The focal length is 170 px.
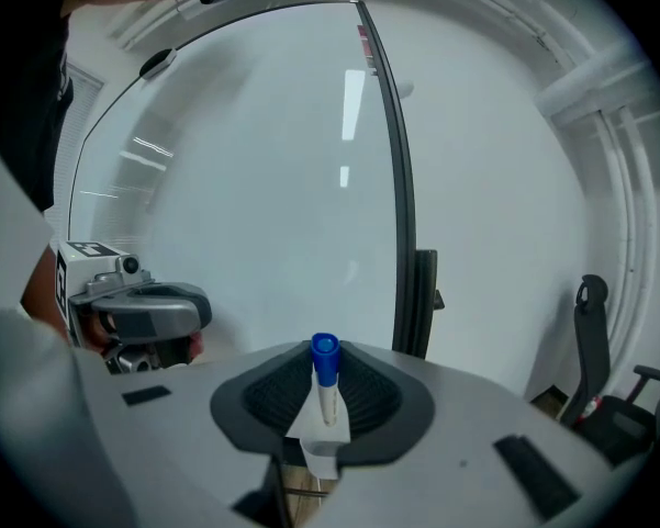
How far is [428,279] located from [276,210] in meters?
0.179

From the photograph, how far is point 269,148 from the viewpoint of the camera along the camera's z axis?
0.549 ft

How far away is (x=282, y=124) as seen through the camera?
16.4cm

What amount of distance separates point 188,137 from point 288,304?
290 mm

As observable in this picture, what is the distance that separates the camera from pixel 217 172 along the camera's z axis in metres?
0.171

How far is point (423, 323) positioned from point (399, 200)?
135mm

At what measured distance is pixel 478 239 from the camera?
9.11 inches

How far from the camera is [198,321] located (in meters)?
0.092

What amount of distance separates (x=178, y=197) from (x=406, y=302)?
0.329m

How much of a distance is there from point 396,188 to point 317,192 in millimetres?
85

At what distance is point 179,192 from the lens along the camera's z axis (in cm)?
17.4

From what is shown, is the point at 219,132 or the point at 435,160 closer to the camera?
the point at 219,132

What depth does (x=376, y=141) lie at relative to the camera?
0.519 ft

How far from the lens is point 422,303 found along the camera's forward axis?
0.162 m

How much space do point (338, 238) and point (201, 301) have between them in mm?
139

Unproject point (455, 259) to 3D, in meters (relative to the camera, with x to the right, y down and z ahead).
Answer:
(0.200, -0.006, 0.230)

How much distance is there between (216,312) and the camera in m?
0.189

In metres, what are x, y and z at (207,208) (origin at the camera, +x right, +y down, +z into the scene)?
(-0.158, -0.072, 0.176)

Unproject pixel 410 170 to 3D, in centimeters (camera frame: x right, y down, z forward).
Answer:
(8.7, -10.1, 15.6)
